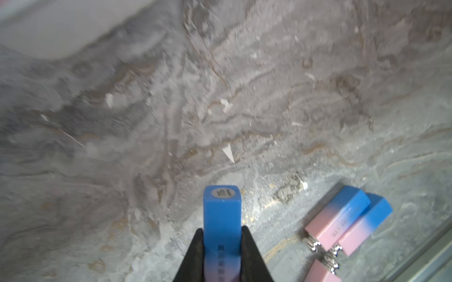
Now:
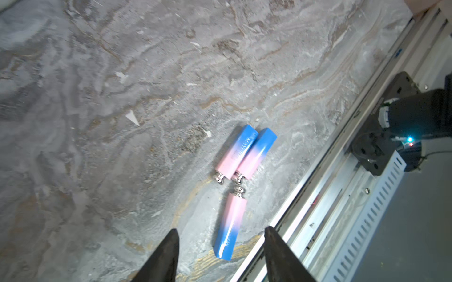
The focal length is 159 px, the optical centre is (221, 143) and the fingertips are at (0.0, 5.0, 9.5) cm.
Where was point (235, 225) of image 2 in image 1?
out of view
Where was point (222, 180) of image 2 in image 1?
[316, 247]
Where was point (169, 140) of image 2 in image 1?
[262, 185]
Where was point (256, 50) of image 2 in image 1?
[380, 91]
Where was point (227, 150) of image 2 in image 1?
[323, 210]
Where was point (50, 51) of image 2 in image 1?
[162, 67]
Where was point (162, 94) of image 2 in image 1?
[263, 131]
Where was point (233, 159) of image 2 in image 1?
[337, 228]
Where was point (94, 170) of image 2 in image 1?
[183, 202]
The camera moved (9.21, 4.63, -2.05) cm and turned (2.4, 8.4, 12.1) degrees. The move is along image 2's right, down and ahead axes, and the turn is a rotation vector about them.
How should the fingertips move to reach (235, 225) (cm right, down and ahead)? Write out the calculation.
In image 1: out of view, so can't triangulate
Depth: about 18.7 cm
Right of the camera: about 1.7 cm
Down from the camera: about 9.0 cm
Offset = (right, down, depth) - fingertips = (1.7, 9.0, 18.7) - (0.0, 5.0, 9.5) = (1.7, 4.0, 9.2) cm
Between the fingers? no
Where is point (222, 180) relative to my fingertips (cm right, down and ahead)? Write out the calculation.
In image 1: (316, 247)
Lens distortion: small
Without the rotation = (316, 247) rotated by (-2.4, -8.4, -12.1) degrees = (307, 229)
Parallax in x = 307 - 222 = 85 px
Pixels from centre = 307 - 221 = 86 px
Depth = (focal length * move right - pixels from centre * move ahead) / parallax = (159 * 9.21 - 86 * (-2.05)) / 85 = (1464.39 - (-176.3)) / 85 = 1640.69 / 85 = 19.3 cm
Right of the camera: about 0.1 cm
Down from the camera: about 4.2 cm
Offset = (right, down, depth) - fingertips = (0.1, 4.2, 19.3) - (0.0, 5.0, 9.5) = (0.1, -0.8, 9.8) cm
Between the fingers? no
